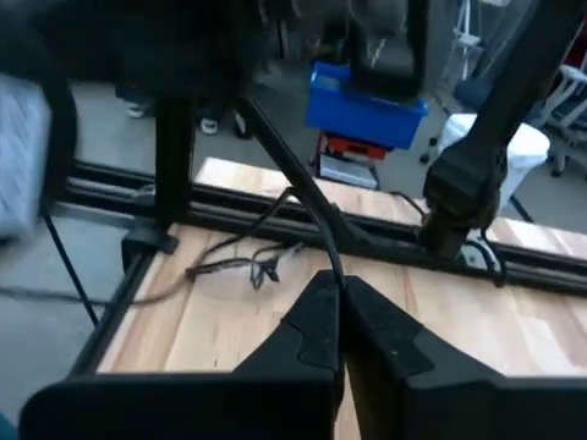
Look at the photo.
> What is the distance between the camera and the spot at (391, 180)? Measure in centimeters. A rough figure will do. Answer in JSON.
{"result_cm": 231}
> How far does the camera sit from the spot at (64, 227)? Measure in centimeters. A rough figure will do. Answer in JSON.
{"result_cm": 151}
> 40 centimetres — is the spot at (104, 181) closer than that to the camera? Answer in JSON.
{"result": false}
